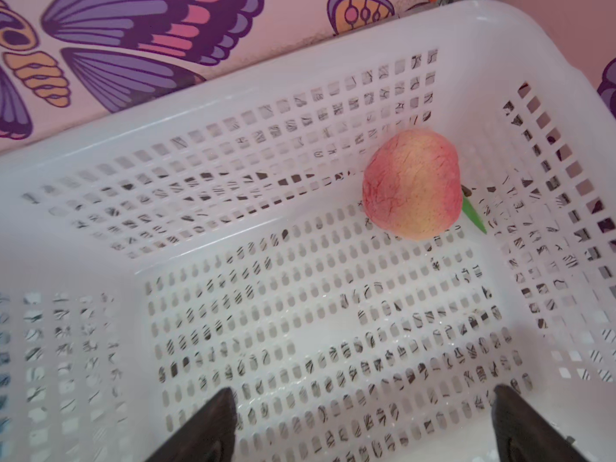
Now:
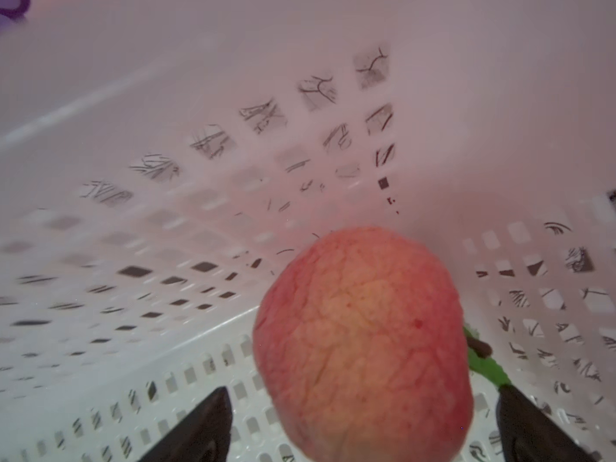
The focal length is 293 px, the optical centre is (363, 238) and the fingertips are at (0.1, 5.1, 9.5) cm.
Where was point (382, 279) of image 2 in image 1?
[426, 148]
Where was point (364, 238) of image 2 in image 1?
[419, 131]
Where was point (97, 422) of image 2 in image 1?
[247, 250]
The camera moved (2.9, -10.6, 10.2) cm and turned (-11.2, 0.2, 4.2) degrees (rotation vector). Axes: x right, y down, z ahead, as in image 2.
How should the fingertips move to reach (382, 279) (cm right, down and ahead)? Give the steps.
Match in image 1: (426, 148)
Lens distortion: small, but non-square pixels can throw off triangulation
Depth by eye ~ 7.5 cm
Right of the camera = (x - centre x) * depth / focal length = (382 - 363) * 7.5 / 293 = 0.5 cm
Down from the camera = (y - centre y) * depth / focal length = (279 - 238) * 7.5 / 293 = 1.0 cm
Offset = (right, down, depth) - fingertips = (0.5, 1.0, 7.5) - (0.1, 5.1, 9.5) = (0.4, -4.1, -2.0) cm
Is that point where the fingertips would close? no
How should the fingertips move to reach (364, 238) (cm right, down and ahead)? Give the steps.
Match in image 1: (419, 131)
Lens distortion: small, but non-square pixels can throw off triangulation
Depth by eye ~ 8.3 cm
Right of the camera = (x - centre x) * depth / focal length = (364 - 363) * 8.3 / 293 = 0.0 cm
Down from the camera = (y - centre y) * depth / focal length = (238 - 238) * 8.3 / 293 = 0.0 cm
Offset = (right, down, depth) - fingertips = (0.0, 0.0, 8.3) - (0.1, 5.1, 9.5) = (-0.1, -5.1, -1.2) cm
Is that point where the fingertips would close? no
